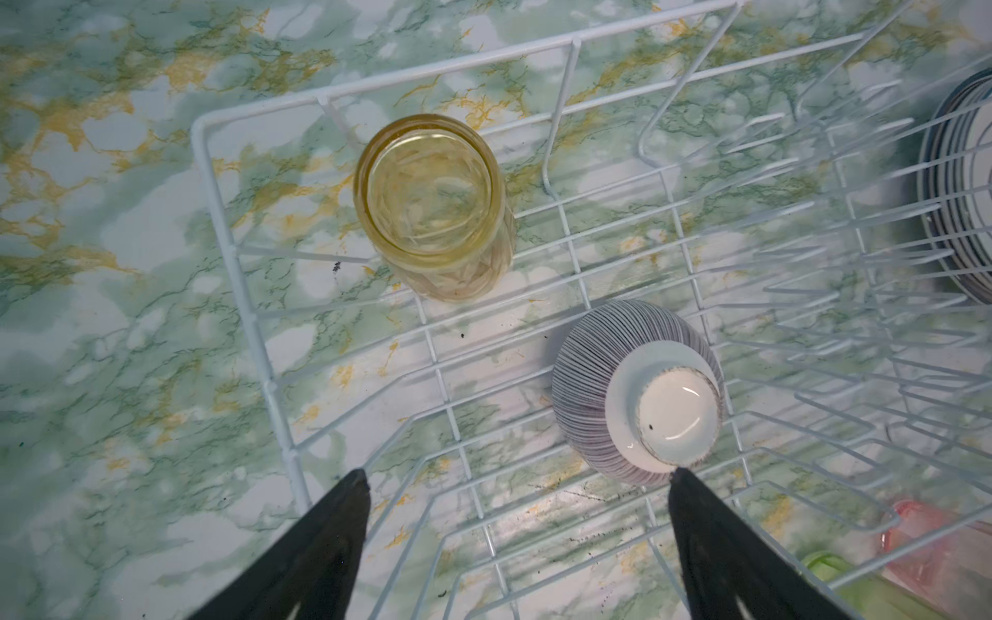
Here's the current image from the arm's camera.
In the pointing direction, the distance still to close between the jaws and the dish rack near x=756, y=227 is 21.5 centimeters.
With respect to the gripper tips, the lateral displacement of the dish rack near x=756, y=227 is 20.0 centimeters right.
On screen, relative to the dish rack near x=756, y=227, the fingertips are lower.
